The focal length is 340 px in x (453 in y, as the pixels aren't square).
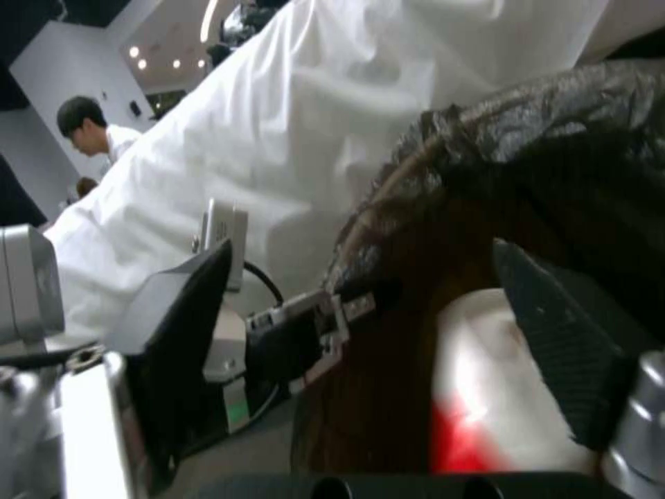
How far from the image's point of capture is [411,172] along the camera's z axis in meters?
0.24

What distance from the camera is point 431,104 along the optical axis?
352 millimetres

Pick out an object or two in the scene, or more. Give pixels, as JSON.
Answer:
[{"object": "red-and-white paper cup", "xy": [485, 373]}]
